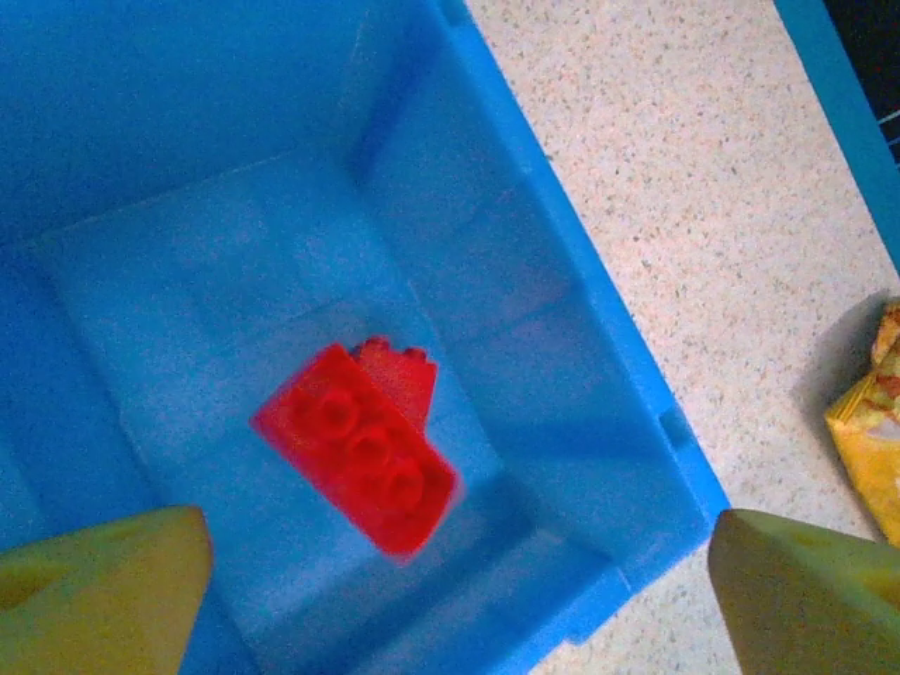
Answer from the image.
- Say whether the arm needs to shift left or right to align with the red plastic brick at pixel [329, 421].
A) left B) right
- A
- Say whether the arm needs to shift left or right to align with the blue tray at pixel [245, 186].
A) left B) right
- A
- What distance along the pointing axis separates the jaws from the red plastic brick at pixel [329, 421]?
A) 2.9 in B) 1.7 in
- A
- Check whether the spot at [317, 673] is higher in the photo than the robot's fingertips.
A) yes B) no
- B
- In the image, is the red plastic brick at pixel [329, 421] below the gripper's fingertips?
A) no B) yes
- A
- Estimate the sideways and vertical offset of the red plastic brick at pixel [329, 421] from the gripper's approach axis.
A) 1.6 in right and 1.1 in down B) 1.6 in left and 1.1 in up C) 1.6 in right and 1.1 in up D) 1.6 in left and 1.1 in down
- D
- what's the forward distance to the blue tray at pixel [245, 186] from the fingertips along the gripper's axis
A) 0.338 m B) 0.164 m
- B
